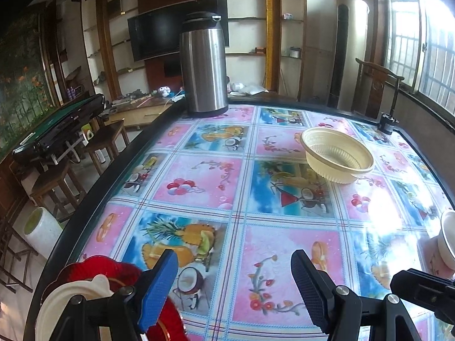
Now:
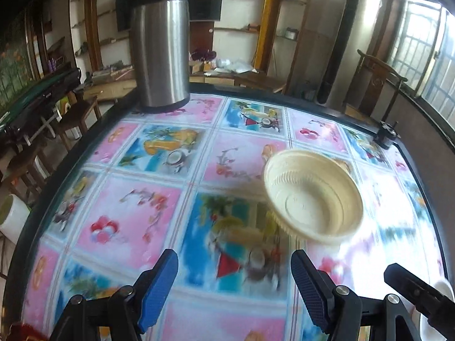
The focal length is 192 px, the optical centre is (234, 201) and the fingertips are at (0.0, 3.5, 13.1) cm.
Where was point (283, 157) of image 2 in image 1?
[311, 132]
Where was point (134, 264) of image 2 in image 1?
[213, 205]
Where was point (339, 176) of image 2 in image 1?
[352, 144]
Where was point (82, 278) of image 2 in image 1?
[159, 222]
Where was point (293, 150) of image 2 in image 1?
[317, 128]
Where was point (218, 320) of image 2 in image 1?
[289, 234]
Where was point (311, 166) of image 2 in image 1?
[332, 139]
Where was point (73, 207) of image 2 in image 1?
[146, 176]
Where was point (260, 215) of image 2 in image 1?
[302, 170]
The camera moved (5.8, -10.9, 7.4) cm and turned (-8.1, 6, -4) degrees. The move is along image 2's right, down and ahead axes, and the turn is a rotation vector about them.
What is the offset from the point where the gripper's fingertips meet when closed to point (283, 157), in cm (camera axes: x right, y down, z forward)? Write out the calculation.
Same point in image 1: (311, 132)
Lens distortion: too large to triangulate
Depth by eye: about 24.6 cm
Right of the camera: about 6.5 cm
Down from the camera: about -6.0 cm
From the fingertips = (right, down, depth) - fingertips = (6.5, -6.0, 24.6) - (0.0, 3.5, 13.1) = (6.5, -9.5, 11.5) cm
Between the fingers? no
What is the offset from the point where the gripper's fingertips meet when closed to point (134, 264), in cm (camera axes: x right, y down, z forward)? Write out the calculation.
Same point in image 1: (213, 205)
Lens distortion: too large to triangulate
Depth by eye: about 18.9 cm
Right of the camera: about -11.5 cm
Down from the camera: about 7.2 cm
From the fingertips = (right, down, depth) - fingertips = (-11.5, 7.2, 18.9) - (0.0, 3.5, 13.1) = (-11.5, 3.7, 5.8) cm
Between the fingers? no
